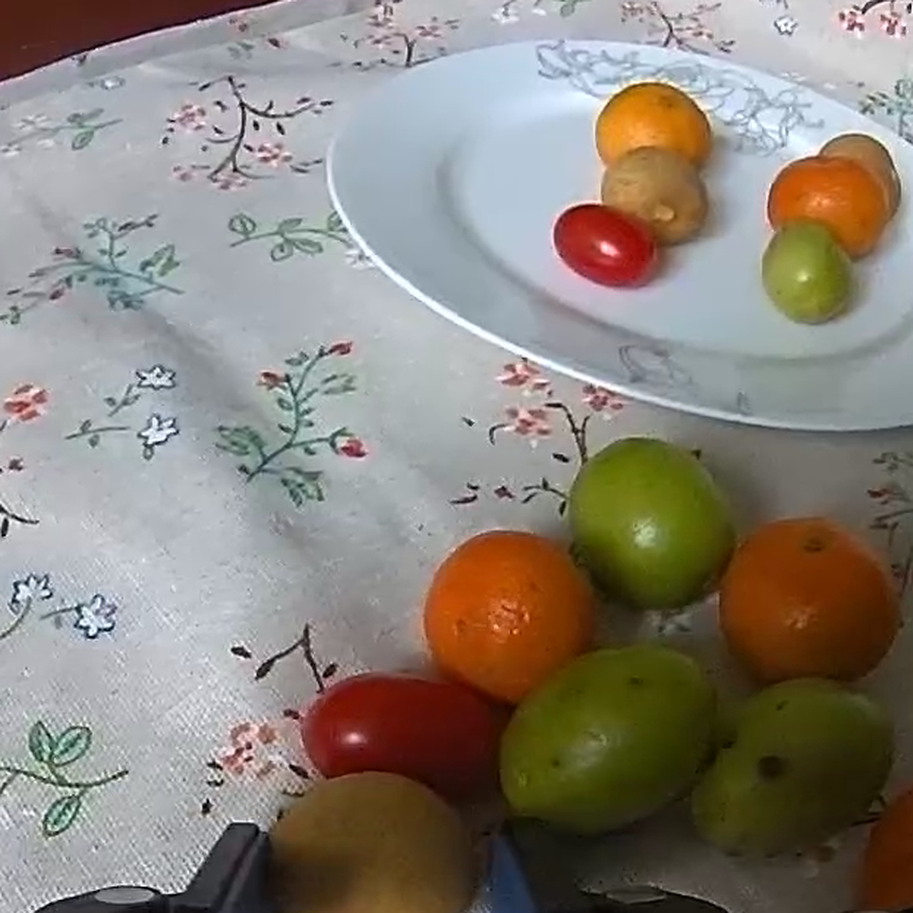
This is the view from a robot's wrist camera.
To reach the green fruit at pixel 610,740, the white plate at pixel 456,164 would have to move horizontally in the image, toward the right.
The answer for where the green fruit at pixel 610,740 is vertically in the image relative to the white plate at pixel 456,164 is down.
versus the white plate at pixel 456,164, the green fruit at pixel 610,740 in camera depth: closer
